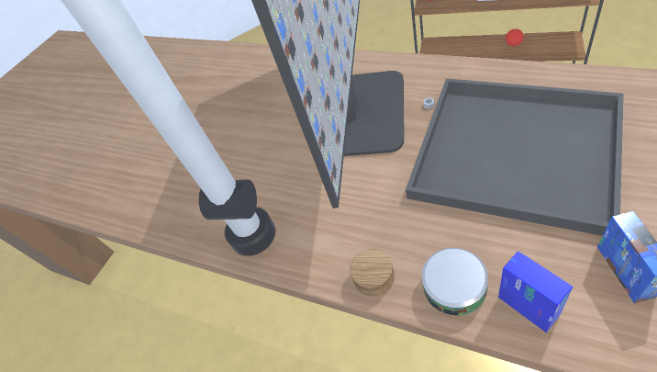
Query: Guess how far the tray at (524, 153) is from the lens.
[A] 39.3 inches
[B] 27.3 inches
[C] 13.2 inches
[D] 19.0 inches
Result: [B]
Query: What distance is the cylinder at (373, 272) from the camera at?
[A] 23.6 inches
[B] 10.9 inches
[C] 51.2 inches
Result: [A]
Query: At what distance from the camera does the can at (455, 281) appear?
[A] 7.8 inches
[B] 13.1 inches
[C] 37.1 inches
[D] 22.0 inches
Result: [D]
Query: From the camera, how far is the surface at (458, 120)?
[A] 30.3 inches
[B] 8.7 inches
[C] 16.2 inches
Result: [A]
Query: How far does the monitor at (322, 58) lie from the point of view of this shot?
[A] 21.9 inches
[B] 47.9 inches
Result: [A]
Query: In terms of distance from the camera, does the surface at (327, 66) exceed the surface at (376, 60)?
[A] Yes
[B] No
Result: [B]
Query: How far back is the surface at (477, 221) relative to the surface at (510, 271), as seen by the camera?
[A] 25.2 inches
[B] 2.7 inches
[C] 5.7 inches
[D] 12.0 inches
Result: [C]
